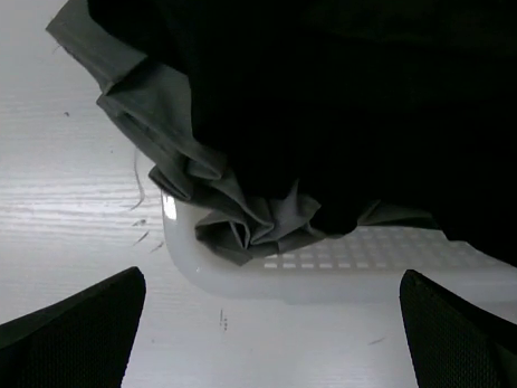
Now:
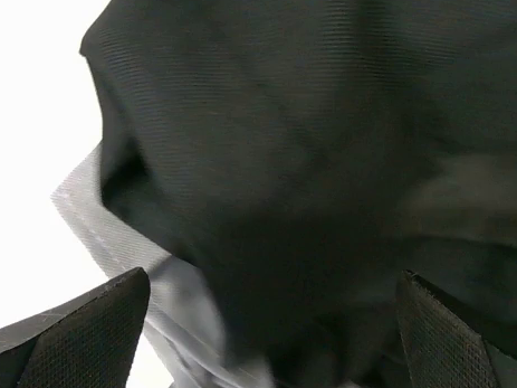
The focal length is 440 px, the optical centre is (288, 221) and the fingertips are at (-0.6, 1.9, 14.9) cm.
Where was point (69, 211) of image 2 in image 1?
[65, 35]
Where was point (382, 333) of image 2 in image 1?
[316, 133]
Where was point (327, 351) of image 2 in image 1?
[276, 149]
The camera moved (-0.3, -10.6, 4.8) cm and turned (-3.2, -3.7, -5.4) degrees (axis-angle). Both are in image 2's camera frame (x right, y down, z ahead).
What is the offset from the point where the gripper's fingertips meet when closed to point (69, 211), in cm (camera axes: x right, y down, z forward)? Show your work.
Match in image 1: (65, 35)
Lens distortion: small
Corrected for the turn = (65, 35) rotated by (3.2, 3.7, 5.4) degrees = (114, -8)
Shift in y = -8 - 211 = -219 px
Pixels from centre = -8 - 221 = -229 px
Depth = (focal length * move down - pixels from centre * move ahead) / shift = (440 * (-10.6) - (-229) * 4.8) / (-219) = (-4664 - (-1099.2)) / (-219) = -3564.8 / (-219) = 16.3 cm
Right of the camera = (x - centre x) * depth / focal length = (69 - 288) * 16.3 / 440 = -8.1 cm
Down from the camera = (y - centre y) * depth / focal length = (211 - 221) * 16.3 / 440 = -0.4 cm
From the fingertips = (right, down, depth) - fingertips = (-8.1, -0.4, 16.3) - (-0.6, 1.9, 14.9) = (-7.5, -2.3, 1.4) cm
Would closing now pinch that exact spot? no
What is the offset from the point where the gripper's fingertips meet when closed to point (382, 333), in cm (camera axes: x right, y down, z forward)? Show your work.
Match in image 1: (316, 133)
Lens distortion: small
Corrected for the turn = (316, 133) rotated by (3.2, 3.7, 5.4) degrees = (355, 111)
Shift in y = 111 - 333 = -222 px
Pixels from centre = 111 - 221 = -110 px
Depth = (focal length * move down - pixels from centre * move ahead) / shift = (440 * (-10.6) - (-110) * 4.8) / (-222) = (-4664 - (-528)) / (-222) = -4136 / (-222) = 18.6 cm
Right of the camera = (x - centre x) * depth / focal length = (382 - 288) * 18.6 / 440 = 4.0 cm
Down from the camera = (y - centre y) * depth / focal length = (333 - 221) * 18.6 / 440 = 4.7 cm
From the fingertips = (right, down, depth) - fingertips = (4.0, 4.7, 18.6) - (-0.6, 1.9, 14.9) = (4.6, 2.8, 3.7) cm
Would closing now pinch that exact spot? no
